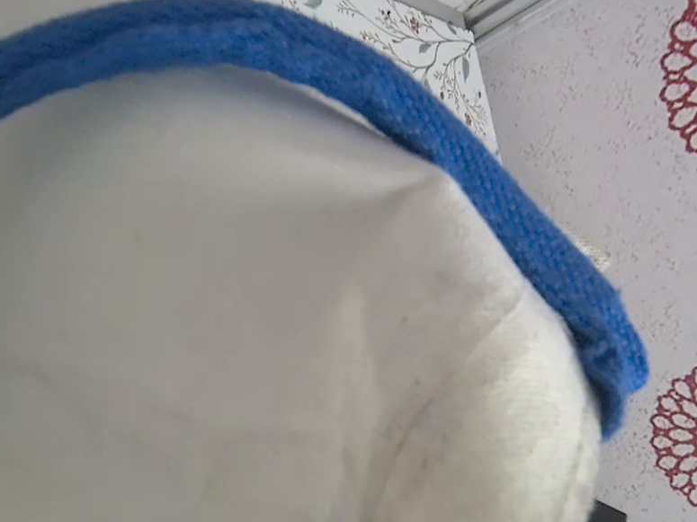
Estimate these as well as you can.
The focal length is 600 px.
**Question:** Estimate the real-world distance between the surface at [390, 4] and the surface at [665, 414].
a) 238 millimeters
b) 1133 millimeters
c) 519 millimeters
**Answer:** c)

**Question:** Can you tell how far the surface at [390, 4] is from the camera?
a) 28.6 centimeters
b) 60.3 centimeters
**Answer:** b)

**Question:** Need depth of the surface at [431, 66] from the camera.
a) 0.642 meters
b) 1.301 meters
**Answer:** a)

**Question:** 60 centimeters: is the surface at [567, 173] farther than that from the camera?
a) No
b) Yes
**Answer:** b)

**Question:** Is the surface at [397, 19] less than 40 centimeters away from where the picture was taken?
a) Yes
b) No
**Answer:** b)

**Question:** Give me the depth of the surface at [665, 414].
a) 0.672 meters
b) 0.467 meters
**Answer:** a)

